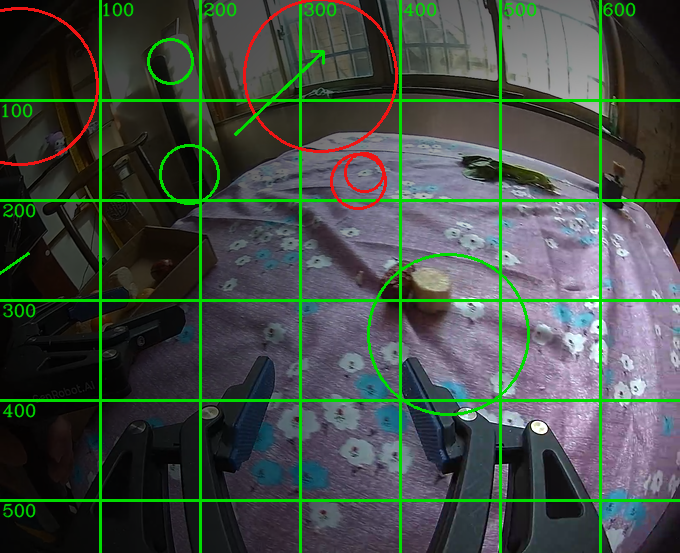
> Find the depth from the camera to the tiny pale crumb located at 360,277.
Around 9.5 in.
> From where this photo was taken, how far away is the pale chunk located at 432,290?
Around 7.4 in.
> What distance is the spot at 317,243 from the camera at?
Around 11.6 in.
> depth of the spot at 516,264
Around 8.6 in.
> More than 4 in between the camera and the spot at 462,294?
Yes.
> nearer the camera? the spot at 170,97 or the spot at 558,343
The spot at 558,343.
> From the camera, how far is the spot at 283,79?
Around 49.0 in.
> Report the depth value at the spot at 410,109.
Around 39.2 in.
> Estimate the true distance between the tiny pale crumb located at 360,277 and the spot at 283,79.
Around 68.6 in.
